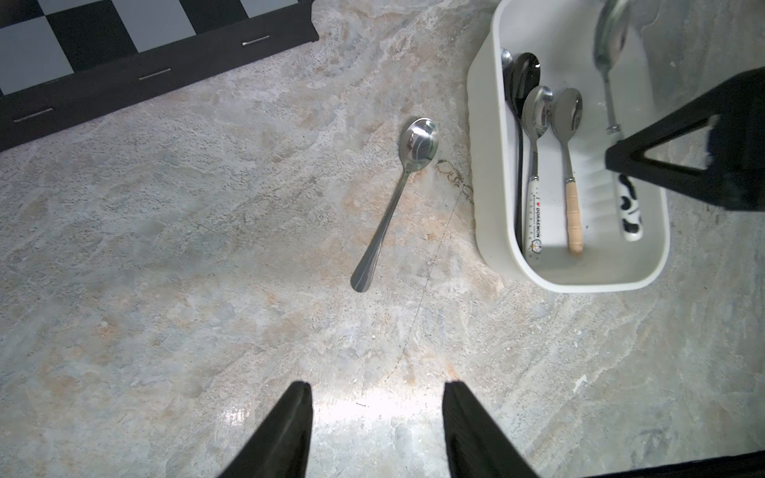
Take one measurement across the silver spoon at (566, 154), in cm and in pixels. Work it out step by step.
Actual size ≈ 14.8 cm
Edges: (566, 88), (567, 232)
Apparent size = √((567 - 566)² + (232 - 88)²) = 144 px
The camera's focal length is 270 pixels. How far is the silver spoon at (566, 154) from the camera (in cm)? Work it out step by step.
Distance = focal length · actual size / apparent size = 270 · 14.8 / 144 = 27.8 cm
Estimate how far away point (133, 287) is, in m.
0.20
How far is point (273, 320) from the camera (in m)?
0.22
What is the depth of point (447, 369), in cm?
24.9
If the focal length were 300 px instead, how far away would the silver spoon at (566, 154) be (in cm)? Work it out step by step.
Distance = focal length · actual size / apparent size = 300 · 14.8 / 144 = 30.8 cm
